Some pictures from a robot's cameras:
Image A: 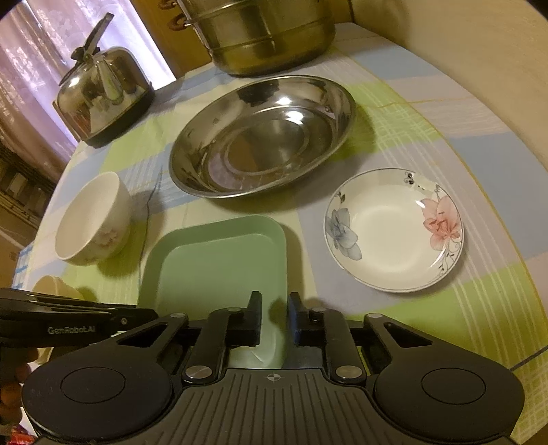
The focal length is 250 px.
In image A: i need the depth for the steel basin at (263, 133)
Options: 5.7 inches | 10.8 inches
10.8 inches
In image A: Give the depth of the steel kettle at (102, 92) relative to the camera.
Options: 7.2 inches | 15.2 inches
15.2 inches
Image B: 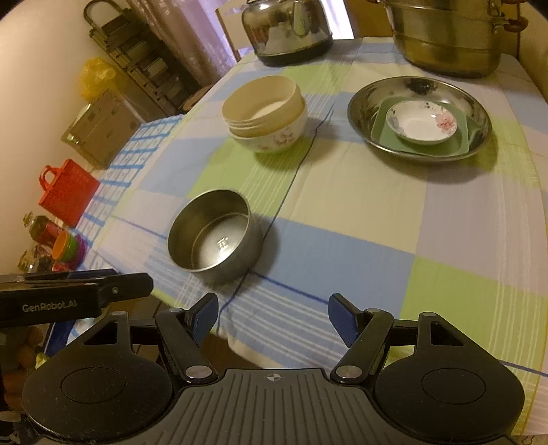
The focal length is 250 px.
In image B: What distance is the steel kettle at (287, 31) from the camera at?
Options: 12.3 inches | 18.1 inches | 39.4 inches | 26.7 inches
18.1 inches
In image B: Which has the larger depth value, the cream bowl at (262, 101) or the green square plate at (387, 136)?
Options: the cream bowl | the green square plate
the cream bowl
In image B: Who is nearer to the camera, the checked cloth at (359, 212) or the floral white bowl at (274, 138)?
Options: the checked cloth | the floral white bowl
the checked cloth
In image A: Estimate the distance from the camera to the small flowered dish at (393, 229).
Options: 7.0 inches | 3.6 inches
7.0 inches
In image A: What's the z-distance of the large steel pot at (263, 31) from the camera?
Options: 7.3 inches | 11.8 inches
11.8 inches
